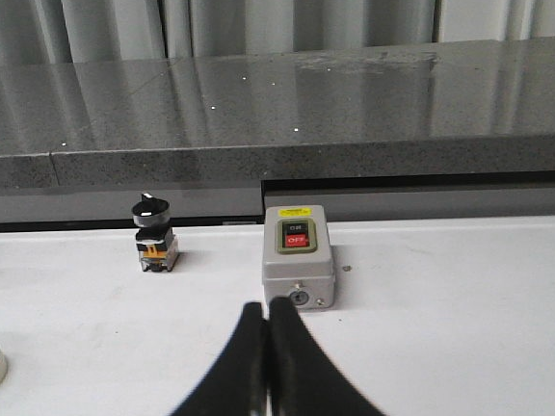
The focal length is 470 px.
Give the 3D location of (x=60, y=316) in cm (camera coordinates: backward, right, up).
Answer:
(-40.2, -18.5, -9.2)

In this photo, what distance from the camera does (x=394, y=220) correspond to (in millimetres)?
507

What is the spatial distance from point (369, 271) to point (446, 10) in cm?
77.5

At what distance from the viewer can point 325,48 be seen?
1.106 meters

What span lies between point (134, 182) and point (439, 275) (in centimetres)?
31.7

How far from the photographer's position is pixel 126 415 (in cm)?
30.3

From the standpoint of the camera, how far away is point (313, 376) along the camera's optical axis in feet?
0.260

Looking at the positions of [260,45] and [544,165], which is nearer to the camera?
[544,165]

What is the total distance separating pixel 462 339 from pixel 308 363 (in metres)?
0.293

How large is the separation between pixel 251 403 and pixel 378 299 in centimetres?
33.1

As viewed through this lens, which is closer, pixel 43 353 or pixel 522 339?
pixel 522 339

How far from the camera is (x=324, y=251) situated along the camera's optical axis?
0.372m

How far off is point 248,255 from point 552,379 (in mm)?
268

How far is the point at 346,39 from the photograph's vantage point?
1075mm

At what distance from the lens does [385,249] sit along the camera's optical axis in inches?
17.92

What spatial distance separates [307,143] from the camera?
46.8 cm

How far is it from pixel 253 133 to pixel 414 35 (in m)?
0.689

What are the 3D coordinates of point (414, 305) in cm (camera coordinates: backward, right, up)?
(-37.7, 10.9, -7.7)

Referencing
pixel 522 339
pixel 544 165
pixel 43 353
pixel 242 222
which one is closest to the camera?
pixel 522 339

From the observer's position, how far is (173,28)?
1016 millimetres

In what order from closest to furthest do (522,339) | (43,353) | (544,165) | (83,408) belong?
1. (83,408)
2. (522,339)
3. (43,353)
4. (544,165)

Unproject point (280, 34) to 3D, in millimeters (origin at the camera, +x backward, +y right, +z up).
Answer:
(-1048, 7, 385)

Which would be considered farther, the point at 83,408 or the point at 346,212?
the point at 346,212
